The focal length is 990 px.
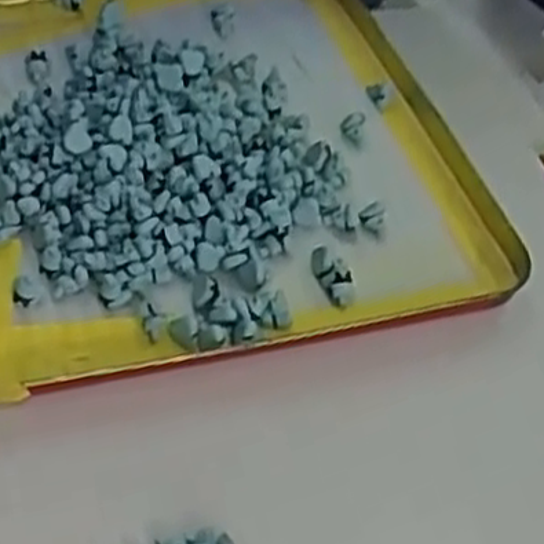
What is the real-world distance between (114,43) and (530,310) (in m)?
0.23

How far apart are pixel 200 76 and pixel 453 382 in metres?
0.18

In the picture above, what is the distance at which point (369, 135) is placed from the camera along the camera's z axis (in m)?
0.47

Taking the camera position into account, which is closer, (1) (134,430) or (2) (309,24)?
(1) (134,430)

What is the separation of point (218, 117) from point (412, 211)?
9.2 centimetres

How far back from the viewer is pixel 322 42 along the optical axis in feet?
1.66

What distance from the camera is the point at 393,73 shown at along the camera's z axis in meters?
0.49

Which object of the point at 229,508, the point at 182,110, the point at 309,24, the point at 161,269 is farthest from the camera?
the point at 309,24

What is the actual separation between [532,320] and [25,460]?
21.0 cm

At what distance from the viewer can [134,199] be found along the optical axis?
1.295ft

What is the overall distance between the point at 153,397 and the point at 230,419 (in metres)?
0.03

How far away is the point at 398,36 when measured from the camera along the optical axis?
0.54 metres

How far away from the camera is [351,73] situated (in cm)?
48.4

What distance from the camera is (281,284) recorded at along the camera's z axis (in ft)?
1.29

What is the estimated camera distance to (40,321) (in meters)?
0.37

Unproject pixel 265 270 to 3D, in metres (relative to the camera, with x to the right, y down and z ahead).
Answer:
(-0.003, 0.000, 0.396)

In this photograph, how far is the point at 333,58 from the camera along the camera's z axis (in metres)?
0.49

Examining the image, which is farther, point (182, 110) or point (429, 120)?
point (429, 120)

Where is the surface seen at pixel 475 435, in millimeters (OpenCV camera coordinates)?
(73, 60, 367)

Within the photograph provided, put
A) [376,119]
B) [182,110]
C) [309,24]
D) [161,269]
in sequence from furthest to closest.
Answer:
[309,24] > [376,119] > [182,110] > [161,269]

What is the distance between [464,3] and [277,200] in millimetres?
240

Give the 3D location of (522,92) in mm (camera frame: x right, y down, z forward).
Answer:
(128, -92, 532)

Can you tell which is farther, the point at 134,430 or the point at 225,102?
the point at 225,102
